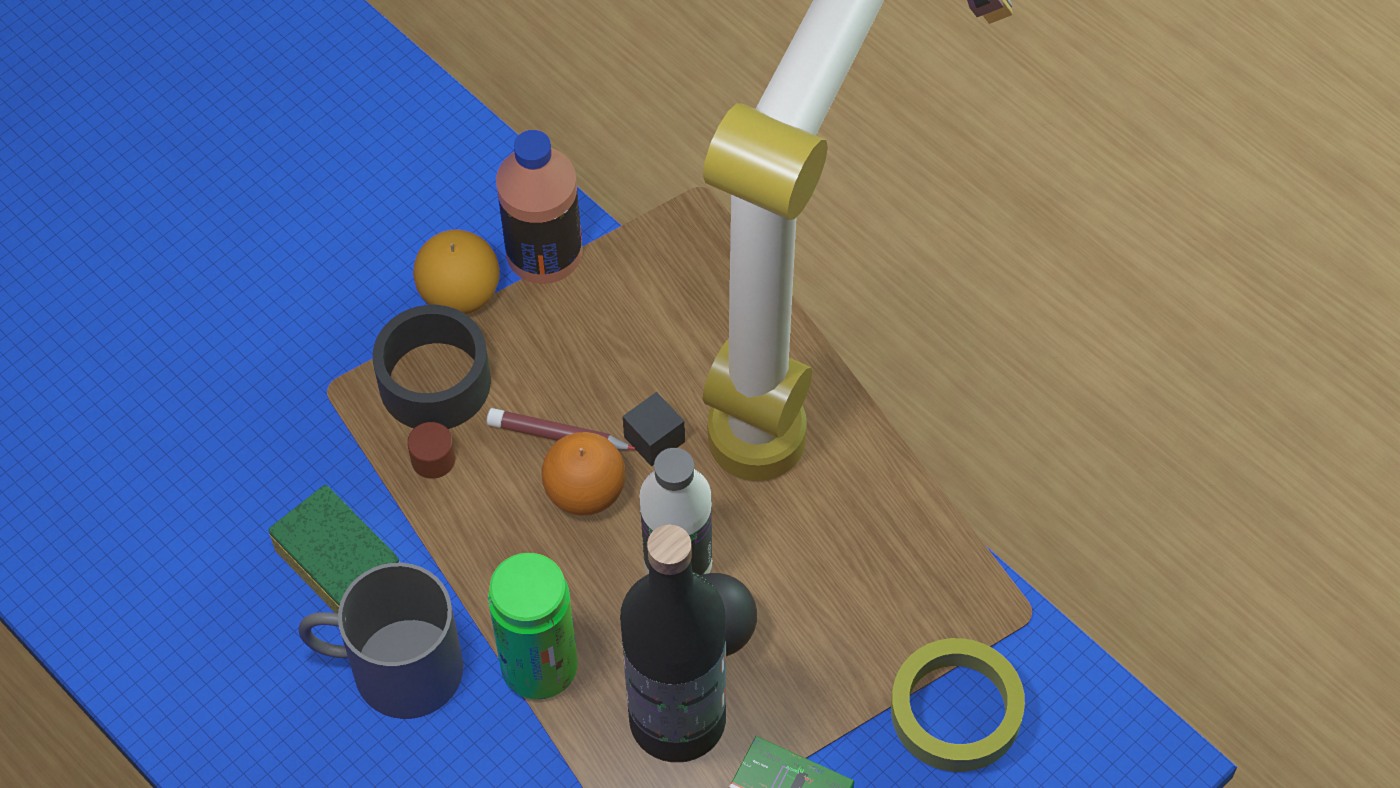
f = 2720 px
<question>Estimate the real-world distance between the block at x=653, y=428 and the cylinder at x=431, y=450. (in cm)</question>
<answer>18</answer>
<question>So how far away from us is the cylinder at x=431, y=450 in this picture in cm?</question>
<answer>221</answer>
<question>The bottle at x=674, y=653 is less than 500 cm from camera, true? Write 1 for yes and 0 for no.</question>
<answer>1</answer>
